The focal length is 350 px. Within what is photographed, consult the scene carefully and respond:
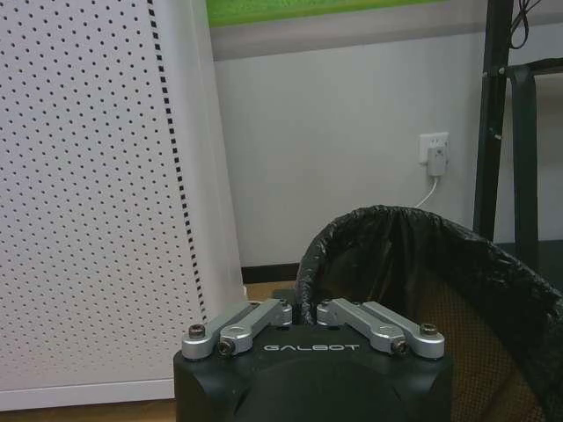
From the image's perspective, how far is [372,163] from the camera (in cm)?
103.8

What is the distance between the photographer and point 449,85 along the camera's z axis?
0.968m

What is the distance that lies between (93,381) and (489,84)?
1.079 meters

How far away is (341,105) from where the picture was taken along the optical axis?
3.251 ft

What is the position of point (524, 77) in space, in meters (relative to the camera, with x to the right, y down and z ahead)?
(0.525, -0.303, 0.743)

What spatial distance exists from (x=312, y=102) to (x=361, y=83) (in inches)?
5.78

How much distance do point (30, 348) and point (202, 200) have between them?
15.95 inches

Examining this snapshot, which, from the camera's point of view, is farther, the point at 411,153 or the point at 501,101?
the point at 411,153

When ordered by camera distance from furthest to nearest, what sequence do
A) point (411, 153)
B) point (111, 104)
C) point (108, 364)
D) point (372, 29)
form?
point (411, 153), point (372, 29), point (108, 364), point (111, 104)

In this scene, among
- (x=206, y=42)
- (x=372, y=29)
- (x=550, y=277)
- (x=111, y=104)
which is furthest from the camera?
(x=372, y=29)

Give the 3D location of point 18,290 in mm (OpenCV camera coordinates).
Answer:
(-433, 121, 565)

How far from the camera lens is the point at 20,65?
0.466 meters

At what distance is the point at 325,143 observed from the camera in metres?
1.024

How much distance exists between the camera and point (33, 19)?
1.477ft

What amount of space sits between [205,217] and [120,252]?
0.144m

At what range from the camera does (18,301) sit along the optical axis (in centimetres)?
57.0

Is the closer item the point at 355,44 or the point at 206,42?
the point at 206,42

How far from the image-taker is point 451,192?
1057 millimetres

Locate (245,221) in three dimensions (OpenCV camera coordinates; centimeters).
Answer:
(-11.6, 1.6, 110.1)

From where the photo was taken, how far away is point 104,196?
51.8 centimetres

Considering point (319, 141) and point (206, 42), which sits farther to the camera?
point (319, 141)

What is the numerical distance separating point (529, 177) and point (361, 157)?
42.3 cm

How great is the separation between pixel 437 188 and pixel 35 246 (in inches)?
39.89
